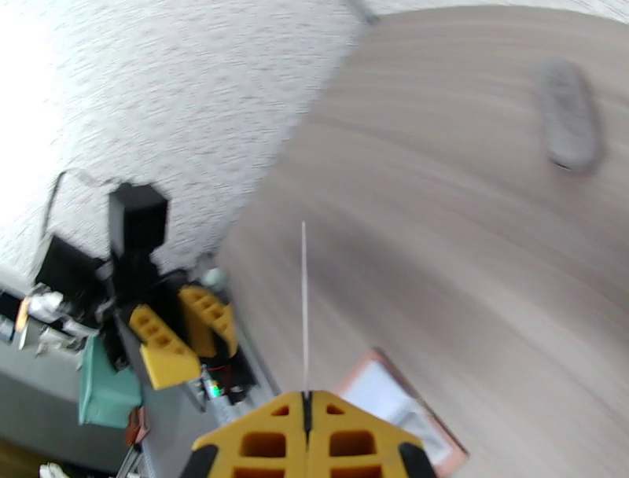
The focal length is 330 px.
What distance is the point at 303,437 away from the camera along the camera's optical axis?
65mm

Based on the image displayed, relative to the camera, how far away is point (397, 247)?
0.370 meters

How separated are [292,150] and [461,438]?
1.901ft

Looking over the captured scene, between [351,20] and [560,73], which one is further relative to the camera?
[351,20]

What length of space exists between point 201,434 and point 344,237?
1.378 feet

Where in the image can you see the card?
[303,299]

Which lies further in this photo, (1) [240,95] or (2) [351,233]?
(1) [240,95]

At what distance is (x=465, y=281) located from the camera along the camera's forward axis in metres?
0.292

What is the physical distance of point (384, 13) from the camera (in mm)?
634

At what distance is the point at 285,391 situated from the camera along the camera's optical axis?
40.2cm

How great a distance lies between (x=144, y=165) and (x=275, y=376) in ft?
1.695

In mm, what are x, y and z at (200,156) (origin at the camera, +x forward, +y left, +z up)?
(689, 252, 195)

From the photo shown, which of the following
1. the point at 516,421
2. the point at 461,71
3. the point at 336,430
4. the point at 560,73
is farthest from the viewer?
the point at 461,71

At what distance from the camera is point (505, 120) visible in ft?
1.029

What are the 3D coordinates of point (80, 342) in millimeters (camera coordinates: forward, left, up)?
(1029, 942, -399)

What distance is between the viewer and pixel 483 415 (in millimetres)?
223

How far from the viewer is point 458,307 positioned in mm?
286

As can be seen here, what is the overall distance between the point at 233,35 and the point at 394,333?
2.194 ft
